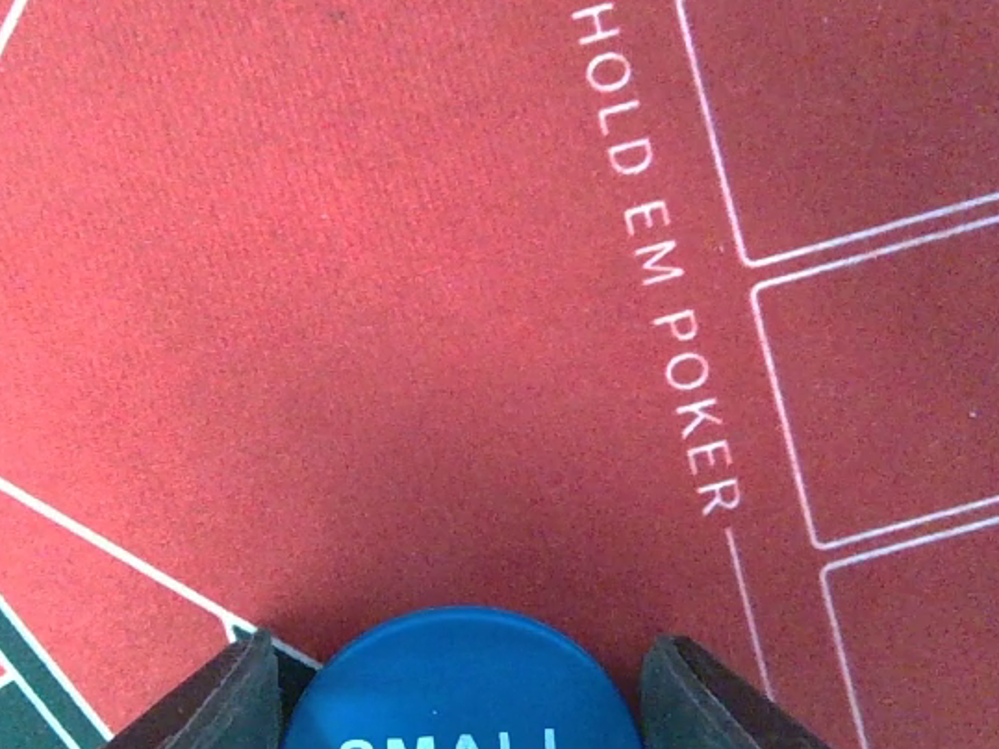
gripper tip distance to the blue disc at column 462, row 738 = 0.3 inches.
